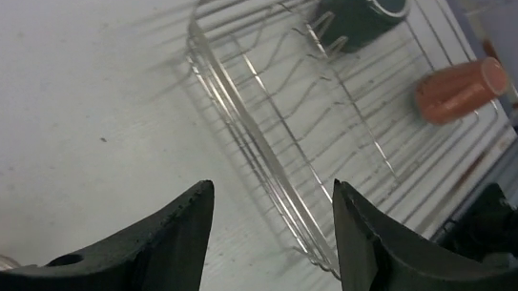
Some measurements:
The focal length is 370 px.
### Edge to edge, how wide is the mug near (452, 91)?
about 6.8 cm

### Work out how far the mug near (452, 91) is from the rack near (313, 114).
about 19.5 cm

